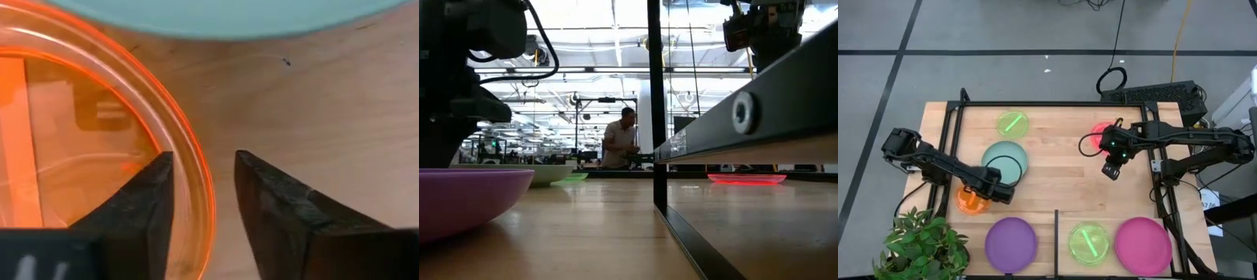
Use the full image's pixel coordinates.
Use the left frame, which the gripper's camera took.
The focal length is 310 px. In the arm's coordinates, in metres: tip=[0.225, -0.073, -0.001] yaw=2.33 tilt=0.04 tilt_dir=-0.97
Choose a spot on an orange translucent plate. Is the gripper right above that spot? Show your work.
Orange translucent plate: at (12, 137)
Going straight down, the gripper lands at: (202, 152)
Gap right in the image ≈ -0.079 m
Gap up in the image ≈ 0.002 m
Image right, in the arm's axes = (cos(yaw), sin(yaw)) = (cos(2.33), sin(2.33)) = (-0.688, 0.725)
Image up, in the arm's axes = (-sin(yaw), cos(yaw)) = (-0.725, -0.688)
Move = gap right · image right + gap up · image up = -0.079 · (-0.688, 0.725) + 0.002 · (-0.725, -0.688) = (0.053, -0.059) m
Target = tip + move = (0.225, -0.073) + (0.053, -0.059) = (0.278, -0.132) m
Distance to move = √(0.053² + (-0.059)²) = 0.079 m
Lined up (within 0.02 m)? 0.079 ≥ 0.02, so no
